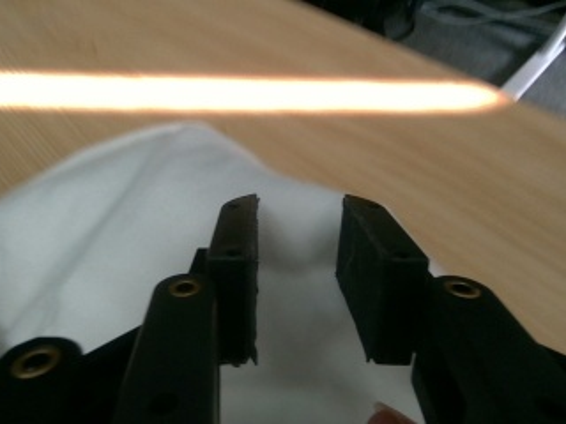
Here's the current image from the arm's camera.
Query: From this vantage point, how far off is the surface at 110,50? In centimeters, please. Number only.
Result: 32
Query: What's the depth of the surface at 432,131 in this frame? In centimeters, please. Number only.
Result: 28
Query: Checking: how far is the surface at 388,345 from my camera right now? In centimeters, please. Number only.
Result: 8
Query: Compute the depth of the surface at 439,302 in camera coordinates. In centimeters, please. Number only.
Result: 7
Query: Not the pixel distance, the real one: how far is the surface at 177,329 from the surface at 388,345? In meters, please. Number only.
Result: 0.04
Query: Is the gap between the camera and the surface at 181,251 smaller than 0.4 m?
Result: yes
